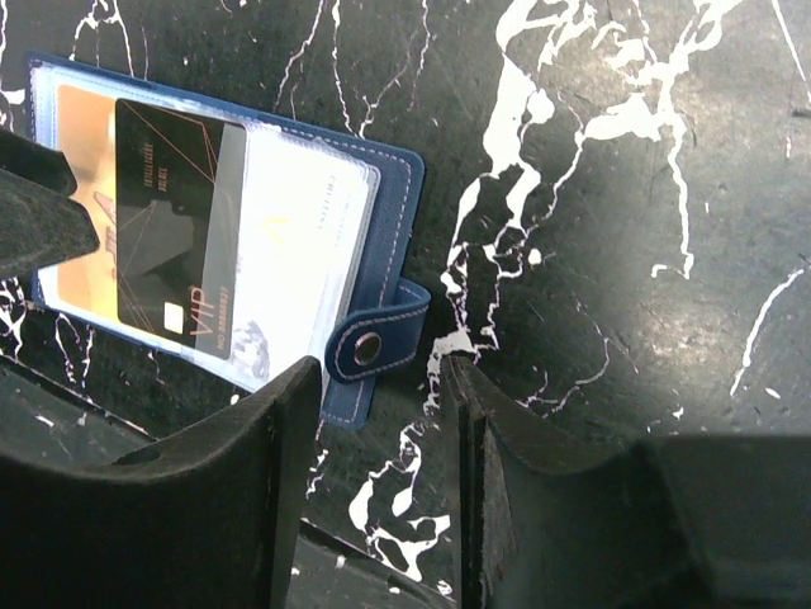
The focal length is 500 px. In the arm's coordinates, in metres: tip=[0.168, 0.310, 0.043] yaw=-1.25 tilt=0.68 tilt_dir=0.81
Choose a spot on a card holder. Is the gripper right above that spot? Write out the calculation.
Card holder: at (375, 339)
Where the gripper would land: (379, 365)
Offset right in the image ≈ 0.001 m
Offset up in the image ≈ 0.009 m
Image right, in the arm's axes = (cos(yaw), sin(yaw)) = (cos(-1.25), sin(-1.25)) = (0.315, -0.949)
Image up, in the arm's axes = (-sin(yaw), cos(yaw)) = (0.949, 0.315)
Move = offset right * image right + offset up * image up = 0.001 * (0.315, -0.949) + 0.009 * (0.949, 0.315) = (0.009, 0.002) m
New position = tip + move = (0.168, 0.310) + (0.009, 0.002) = (0.177, 0.312) m
Distance to move = sqrt(0.009^2 + 0.002^2) = 0.009 m
Lined up (within 0.02 m)? 0.009 < 0.02, so yes
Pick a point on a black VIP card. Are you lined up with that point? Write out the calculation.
Black VIP card: at (179, 159)
Where the gripper would land: (379, 365)
Offset right in the image ≈ -0.082 m
Offset up in the image ≈ 0.059 m
Image right, in the arm's axes = (cos(yaw), sin(yaw)) = (cos(-1.25), sin(-1.25)) = (0.315, -0.949)
Image up, in the arm's axes = (-sin(yaw), cos(yaw)) = (0.949, 0.315)
Move = offset right * image right + offset up * image up = -0.082 * (0.315, -0.949) + 0.059 * (0.949, 0.315) = (0.030, 0.096) m
New position = tip + move = (0.168, 0.310) + (0.030, 0.096) = (0.198, 0.406) m
Distance to move = sqrt(0.030^2 + 0.096^2) = 0.101 m
Lined up (within 0.02 m)? 0.101 >= 0.02, so no
